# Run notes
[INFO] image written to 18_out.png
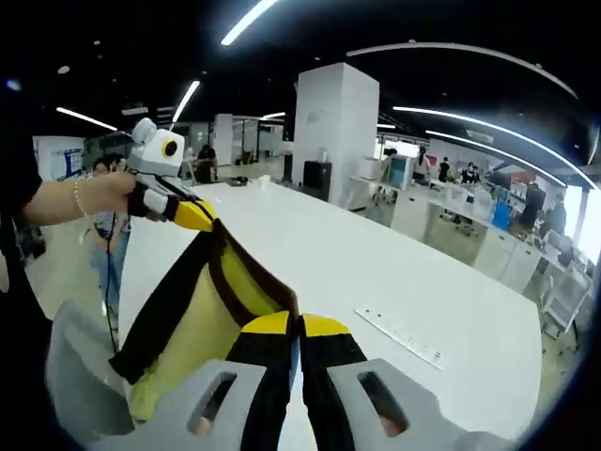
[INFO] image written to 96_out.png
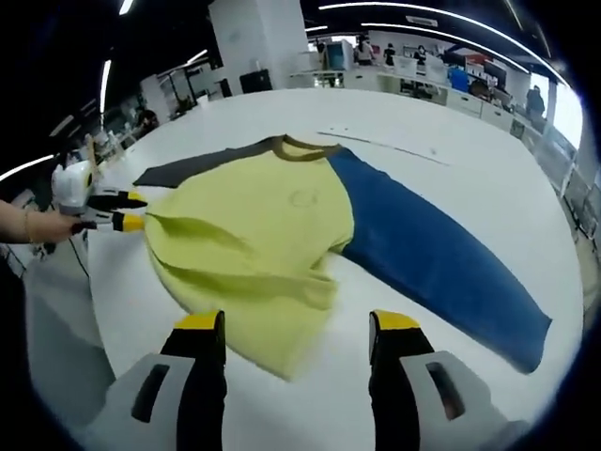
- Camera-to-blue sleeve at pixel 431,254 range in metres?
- It's about 0.17 meters away.
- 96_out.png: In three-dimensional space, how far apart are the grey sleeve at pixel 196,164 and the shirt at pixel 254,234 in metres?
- They're about 0.30 meters apart.
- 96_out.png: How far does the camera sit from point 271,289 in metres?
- 0.17 meters.
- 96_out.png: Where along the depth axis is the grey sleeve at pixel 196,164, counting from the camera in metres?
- I'd say 0.41 meters.
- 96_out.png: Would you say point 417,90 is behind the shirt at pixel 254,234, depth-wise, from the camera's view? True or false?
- true
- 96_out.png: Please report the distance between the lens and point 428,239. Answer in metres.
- Looks like 0.18 meters.
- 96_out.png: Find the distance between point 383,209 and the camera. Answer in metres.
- I'd estimate 0.22 meters.
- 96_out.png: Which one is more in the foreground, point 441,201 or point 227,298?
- Point 227,298 is in front.
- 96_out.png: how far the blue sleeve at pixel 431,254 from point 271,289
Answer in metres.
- Best guess: 0.16 meters.
